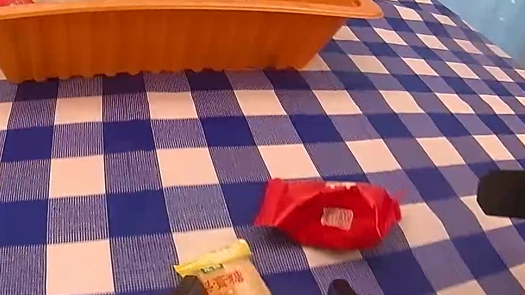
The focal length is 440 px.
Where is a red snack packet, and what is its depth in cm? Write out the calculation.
Pixel: (330, 215)
Endpoints: (259, 211), (399, 218)
Size in the image = sqrt((399 - 259)^2 + (218 - 211)^2) = 140 px
Physical size: about 6.3 cm
Depth = focal length * physical size / size in the image = 440 * 6.3 / 140 = 19.8 cm
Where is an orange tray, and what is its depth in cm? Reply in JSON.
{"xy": [167, 19], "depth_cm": 24.0}
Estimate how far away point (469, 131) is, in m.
0.31
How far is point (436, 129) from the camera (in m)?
0.30
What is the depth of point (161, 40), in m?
0.26
